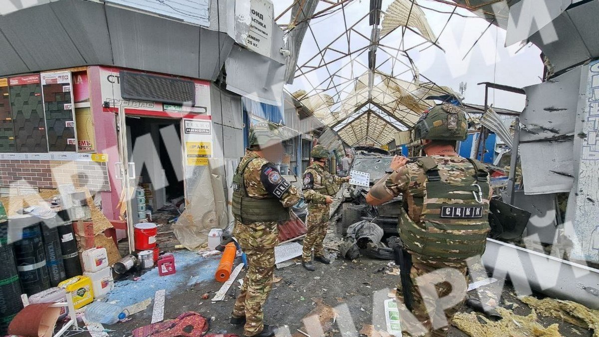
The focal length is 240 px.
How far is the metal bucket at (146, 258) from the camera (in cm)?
370.9
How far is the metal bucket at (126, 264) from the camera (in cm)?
341.0
